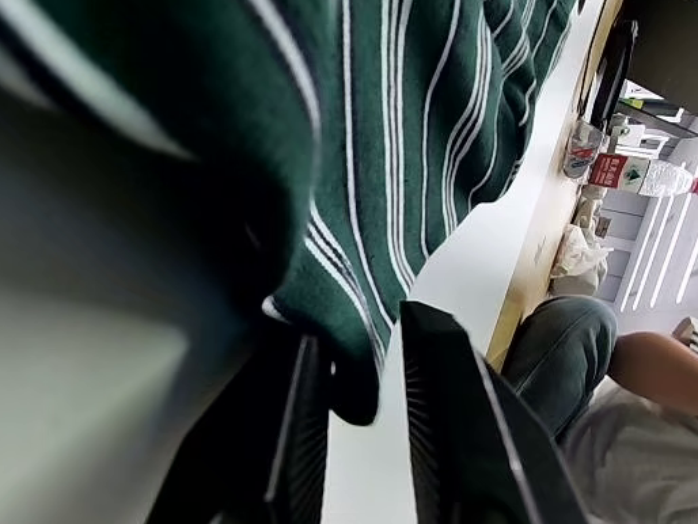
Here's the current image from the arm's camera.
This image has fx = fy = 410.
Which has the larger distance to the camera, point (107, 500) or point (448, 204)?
point (448, 204)
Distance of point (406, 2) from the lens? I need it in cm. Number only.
8.7
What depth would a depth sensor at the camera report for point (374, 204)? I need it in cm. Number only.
9.4
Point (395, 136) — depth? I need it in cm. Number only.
9.7
